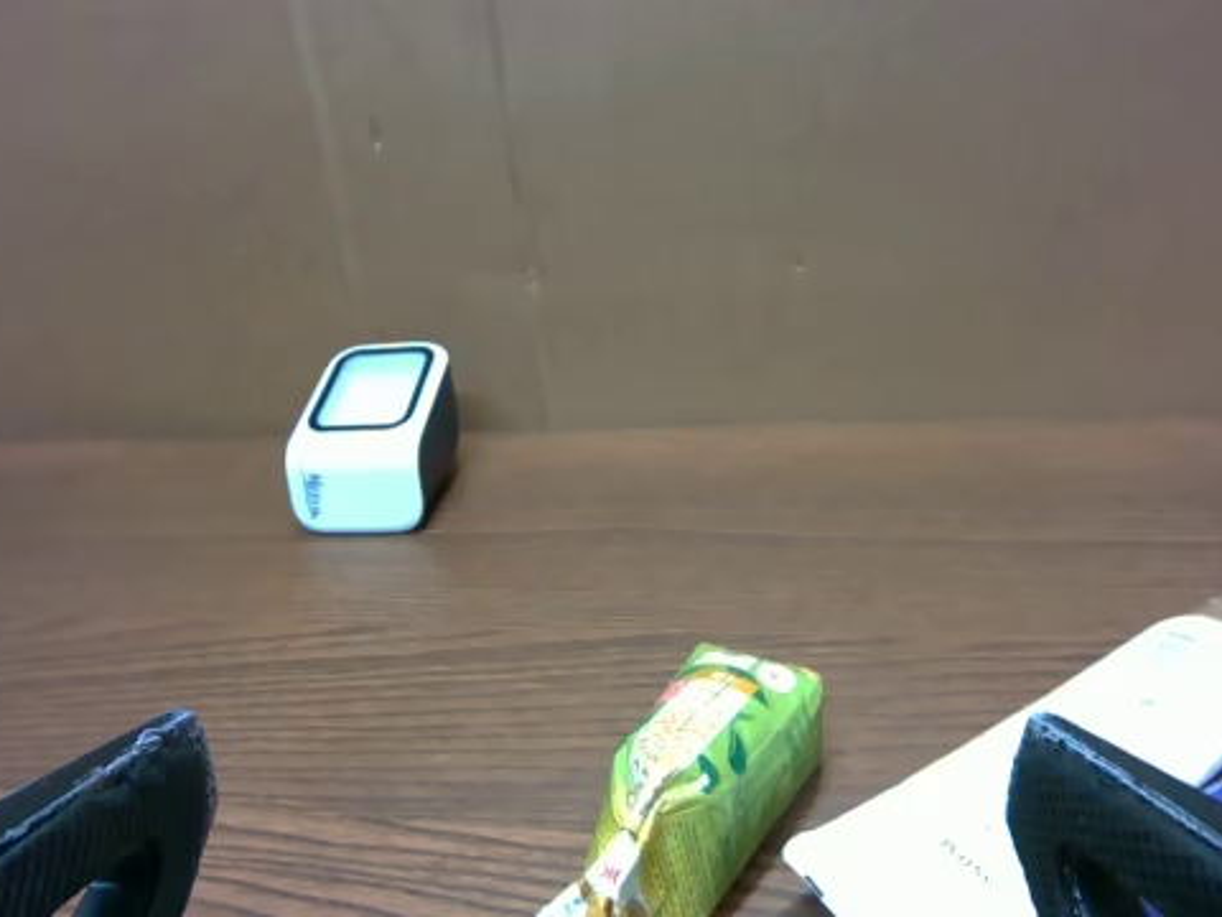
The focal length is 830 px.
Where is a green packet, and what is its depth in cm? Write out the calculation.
Location: (714, 770)
Endpoints: (616, 749), (757, 850)
Apparent span = √((757 - 616)² + (850 - 749)²) = 173 px
Physical span ≈ 5.8 cm
Depth = focal length × physical span / apparent span = 830 × 5.8 / 173 = 27.8 cm
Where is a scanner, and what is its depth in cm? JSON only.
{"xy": [372, 441], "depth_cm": 51.2}
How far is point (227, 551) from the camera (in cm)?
53.1
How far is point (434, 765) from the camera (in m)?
0.34
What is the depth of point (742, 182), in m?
0.55
